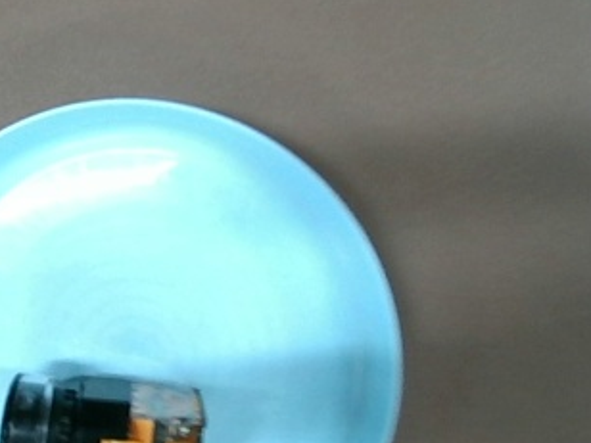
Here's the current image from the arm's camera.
Say the depth of the blue plate @ [142, 188]. Report lengths in inches. Round it. Don't guess: give None if it isn't shown. 10
Distance of the spot at pixel [158, 292] from the lens? Report lengths in inches. Round it. 10
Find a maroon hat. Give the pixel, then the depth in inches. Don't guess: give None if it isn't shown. None
